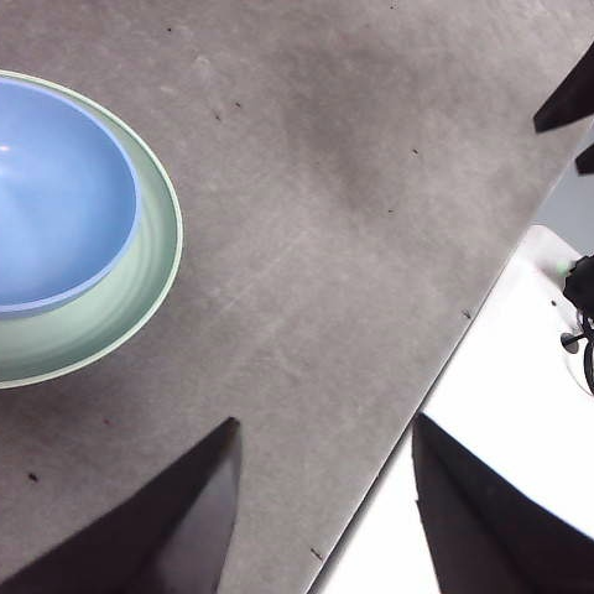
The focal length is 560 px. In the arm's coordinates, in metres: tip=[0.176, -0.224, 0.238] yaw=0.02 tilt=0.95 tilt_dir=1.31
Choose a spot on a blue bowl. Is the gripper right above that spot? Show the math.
Blue bowl: at (31, 201)
Going straight down, the gripper lands at: (184, 552)
Offset right in the picture ≈ -0.114 m
Offset up in the picture ≈ 0.179 m
Picture right, in the arm's axes = (cos(yaw), sin(yaw)) = (cos(0.02), sin(0.02)) = (1.000, 0.020)
Picture up, in the arm's axes = (-sin(yaw), cos(yaw)) = (-0.020, 1.000)
Move = offset right × picture right + offset up × picture up = -0.114 × (1.000, 0.020) + 0.179 × (-0.020, 1.000) = (-0.118, 0.177) m
Target = tip + move = (0.176, -0.224) + (-0.118, 0.177) = (0.058, -0.047) m
Distance to move = √((-0.118)² + 0.177²) = 0.213 m
Lined up (within 0.02 m)? 0.213 ≥ 0.02, so no
